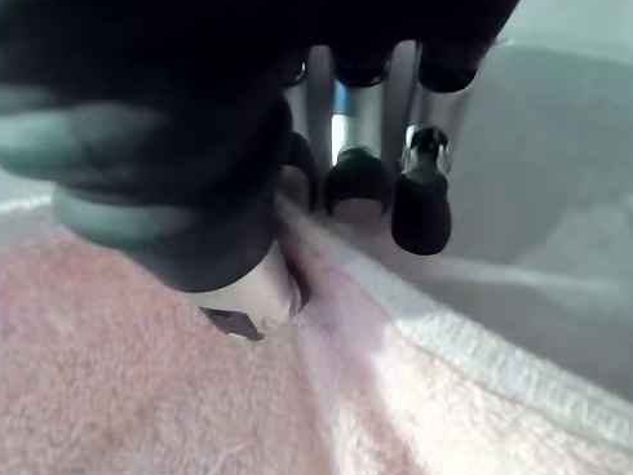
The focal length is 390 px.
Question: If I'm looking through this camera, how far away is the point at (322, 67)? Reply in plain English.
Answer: 4.6 inches, roughly.

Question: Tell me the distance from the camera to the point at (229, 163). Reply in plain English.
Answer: It's 2.4 inches away.

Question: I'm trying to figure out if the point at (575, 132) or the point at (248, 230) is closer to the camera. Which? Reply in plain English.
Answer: Going with the point at (248, 230).

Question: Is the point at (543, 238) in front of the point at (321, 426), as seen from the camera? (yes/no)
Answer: No

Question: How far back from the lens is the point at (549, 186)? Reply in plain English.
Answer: 5.8 inches, roughly.

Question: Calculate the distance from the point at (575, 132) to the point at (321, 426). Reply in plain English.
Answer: roughly 5.5 inches

